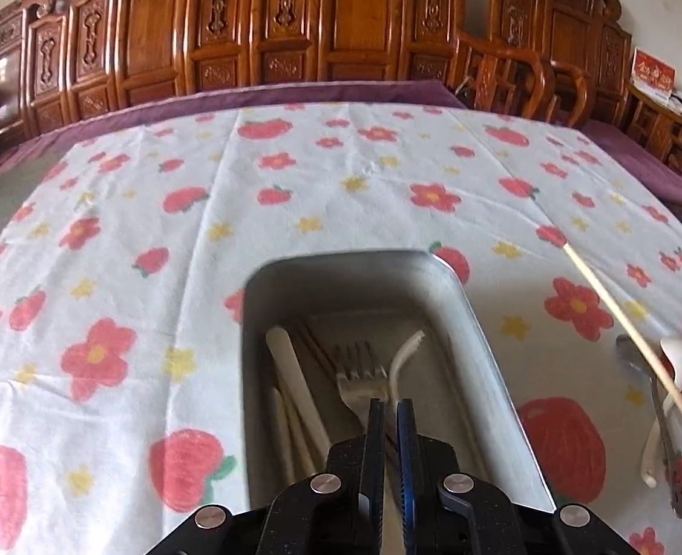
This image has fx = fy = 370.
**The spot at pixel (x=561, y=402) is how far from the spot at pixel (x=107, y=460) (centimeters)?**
29

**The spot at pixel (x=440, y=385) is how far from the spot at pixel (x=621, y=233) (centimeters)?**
34

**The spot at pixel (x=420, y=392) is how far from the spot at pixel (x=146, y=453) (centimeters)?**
17

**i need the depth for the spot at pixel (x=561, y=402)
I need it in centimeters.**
20

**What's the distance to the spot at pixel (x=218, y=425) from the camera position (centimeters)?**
20

